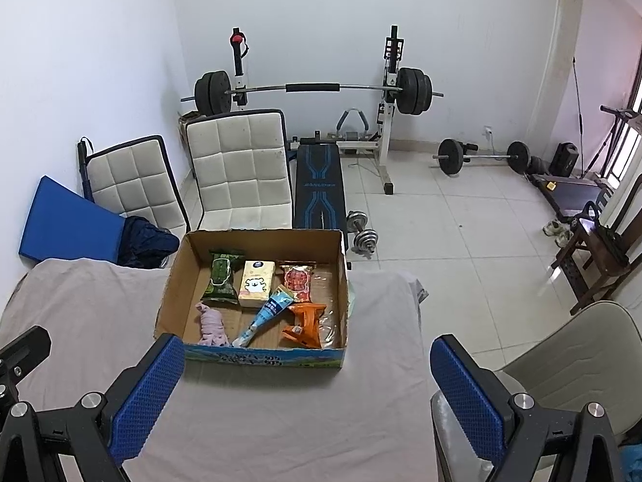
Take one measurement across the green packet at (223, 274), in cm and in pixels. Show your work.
Real span ≈ 10.6 cm
Edges: (219, 301), (227, 251)
Span in pixels = √((227 − 219)² + (301 − 251)²) = 51 px
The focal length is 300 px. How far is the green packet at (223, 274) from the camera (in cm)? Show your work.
Distance = focal length × real span ÷ span in pixels = 300 × 10.6 ÷ 51 = 62.4 cm
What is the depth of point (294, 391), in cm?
48.8
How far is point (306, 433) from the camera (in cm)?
43.7
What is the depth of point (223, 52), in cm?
168.1
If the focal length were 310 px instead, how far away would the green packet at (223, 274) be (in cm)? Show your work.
Distance = focal length × real span ÷ span in pixels = 310 × 10.6 ÷ 51 = 64.4 cm
